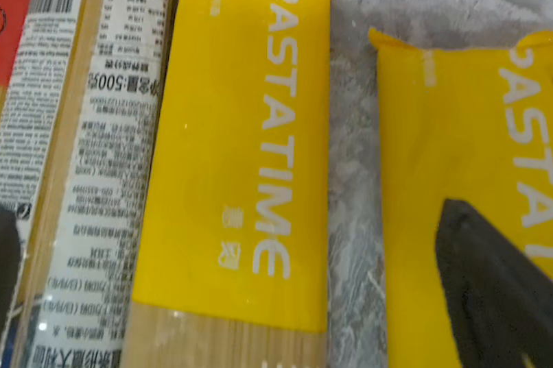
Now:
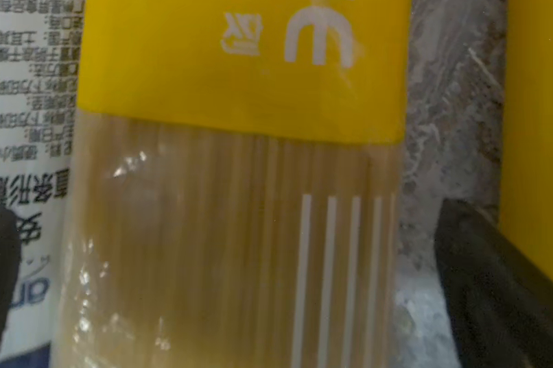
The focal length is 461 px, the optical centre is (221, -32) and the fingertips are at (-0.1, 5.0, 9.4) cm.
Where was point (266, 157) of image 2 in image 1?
[242, 335]
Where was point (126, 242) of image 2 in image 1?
out of view
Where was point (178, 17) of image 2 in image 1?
[194, 242]
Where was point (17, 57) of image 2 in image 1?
[99, 266]
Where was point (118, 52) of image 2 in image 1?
[159, 263]
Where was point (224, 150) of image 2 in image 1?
[218, 329]
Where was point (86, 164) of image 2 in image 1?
[133, 343]
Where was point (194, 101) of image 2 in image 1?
[201, 297]
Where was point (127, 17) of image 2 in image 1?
[165, 241]
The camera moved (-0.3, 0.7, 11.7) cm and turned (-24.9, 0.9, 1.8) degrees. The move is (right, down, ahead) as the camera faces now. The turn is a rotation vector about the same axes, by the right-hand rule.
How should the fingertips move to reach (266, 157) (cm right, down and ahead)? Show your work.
In image 1: (242, 335)
Lens distortion: small, but non-square pixels can throw off triangulation
Depth by eye: about 10.5 cm
Right of the camera: about 1.0 cm
Down from the camera: about 4.1 cm
Offset = (right, down, depth) - fingertips = (1.0, 4.1, 10.5) - (-0.1, 5.0, 9.4) = (1.1, -0.9, 1.1) cm
Between the fingers? maybe
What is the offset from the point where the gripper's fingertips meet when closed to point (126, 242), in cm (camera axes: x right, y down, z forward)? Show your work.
In image 1: out of view, so can't triangulate
Depth by eye: about 10.7 cm
Right of the camera: about -2.2 cm
Down from the camera: about 6.0 cm
Offset = (right, down, depth) - fingertips = (-2.2, 6.0, 10.7) - (-0.1, 5.0, 9.4) = (-2.1, 1.0, 1.3) cm
Between the fingers? maybe
